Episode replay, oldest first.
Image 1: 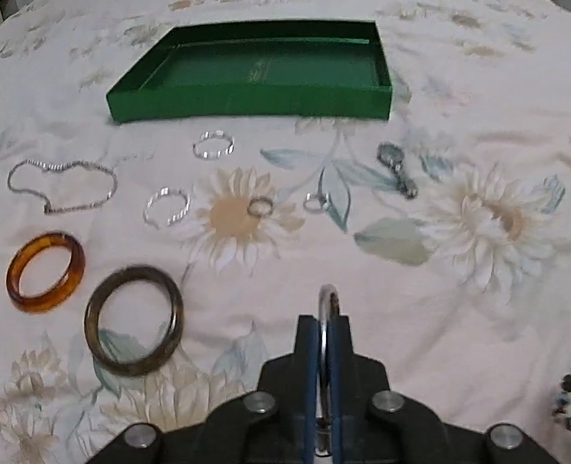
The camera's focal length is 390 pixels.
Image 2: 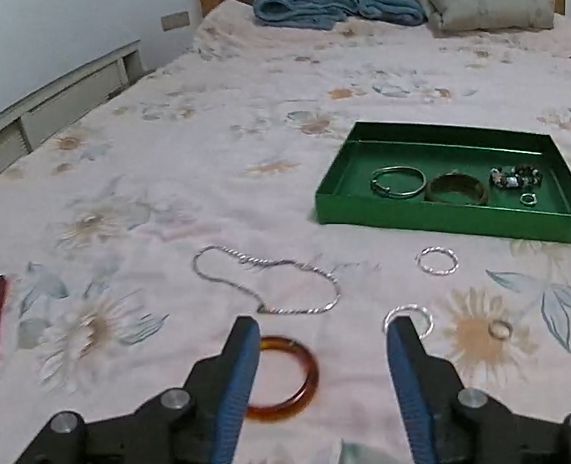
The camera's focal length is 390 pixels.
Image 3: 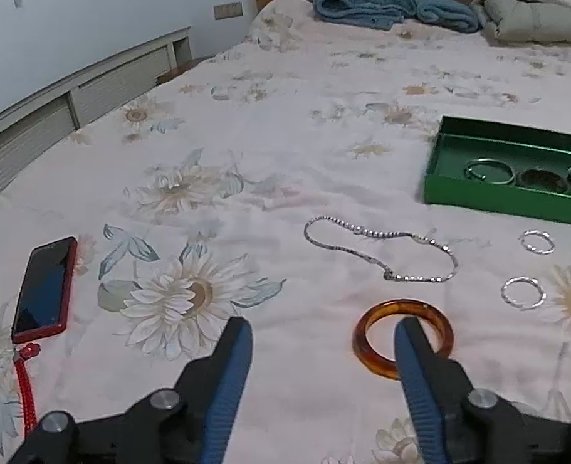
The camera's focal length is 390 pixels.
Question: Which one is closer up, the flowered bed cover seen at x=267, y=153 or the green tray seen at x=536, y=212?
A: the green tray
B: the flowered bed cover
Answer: A

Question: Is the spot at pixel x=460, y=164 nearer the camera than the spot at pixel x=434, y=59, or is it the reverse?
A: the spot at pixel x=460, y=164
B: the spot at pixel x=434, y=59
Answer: A

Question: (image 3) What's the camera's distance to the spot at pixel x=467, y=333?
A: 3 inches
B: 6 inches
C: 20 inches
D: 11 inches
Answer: D

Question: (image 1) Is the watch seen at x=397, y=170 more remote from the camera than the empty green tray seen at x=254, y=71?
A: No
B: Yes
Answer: A

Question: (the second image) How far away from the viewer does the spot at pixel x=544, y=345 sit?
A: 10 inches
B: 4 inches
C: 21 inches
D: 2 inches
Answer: A

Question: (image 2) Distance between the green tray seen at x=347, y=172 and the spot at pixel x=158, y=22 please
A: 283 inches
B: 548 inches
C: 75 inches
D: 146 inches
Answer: C

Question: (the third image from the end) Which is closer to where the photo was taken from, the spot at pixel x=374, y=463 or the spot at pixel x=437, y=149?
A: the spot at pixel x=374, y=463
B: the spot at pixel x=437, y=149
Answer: A

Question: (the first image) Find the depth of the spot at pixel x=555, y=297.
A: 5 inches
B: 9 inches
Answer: B

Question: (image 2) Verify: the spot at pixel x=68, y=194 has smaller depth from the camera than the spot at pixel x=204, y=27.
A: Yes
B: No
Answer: A

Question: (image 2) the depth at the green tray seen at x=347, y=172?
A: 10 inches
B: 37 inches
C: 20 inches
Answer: C

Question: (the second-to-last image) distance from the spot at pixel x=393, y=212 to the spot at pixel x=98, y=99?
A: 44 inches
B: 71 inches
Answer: B

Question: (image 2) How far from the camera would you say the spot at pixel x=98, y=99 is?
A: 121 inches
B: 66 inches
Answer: B

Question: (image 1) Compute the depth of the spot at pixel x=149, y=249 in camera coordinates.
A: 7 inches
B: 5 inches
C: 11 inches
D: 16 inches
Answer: C

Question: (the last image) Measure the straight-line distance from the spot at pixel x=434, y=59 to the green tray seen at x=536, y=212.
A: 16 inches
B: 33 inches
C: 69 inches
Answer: B

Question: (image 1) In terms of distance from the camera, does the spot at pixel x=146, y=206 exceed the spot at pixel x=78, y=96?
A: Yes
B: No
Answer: B

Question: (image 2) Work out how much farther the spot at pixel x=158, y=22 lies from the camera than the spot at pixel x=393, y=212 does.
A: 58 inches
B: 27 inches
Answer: A

